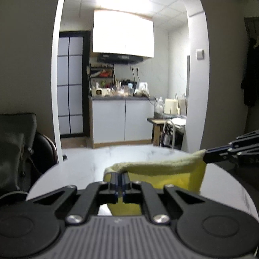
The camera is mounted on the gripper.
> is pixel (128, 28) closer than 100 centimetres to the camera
no
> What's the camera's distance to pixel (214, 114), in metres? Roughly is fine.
Depth: 1.14 metres.
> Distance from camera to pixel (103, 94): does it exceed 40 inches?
yes
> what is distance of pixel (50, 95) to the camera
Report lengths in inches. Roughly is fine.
That's 27 inches.
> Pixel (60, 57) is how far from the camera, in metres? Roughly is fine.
Depth: 2.07 metres.
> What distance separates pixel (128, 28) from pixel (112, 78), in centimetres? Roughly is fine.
The distance is about 91 centimetres.
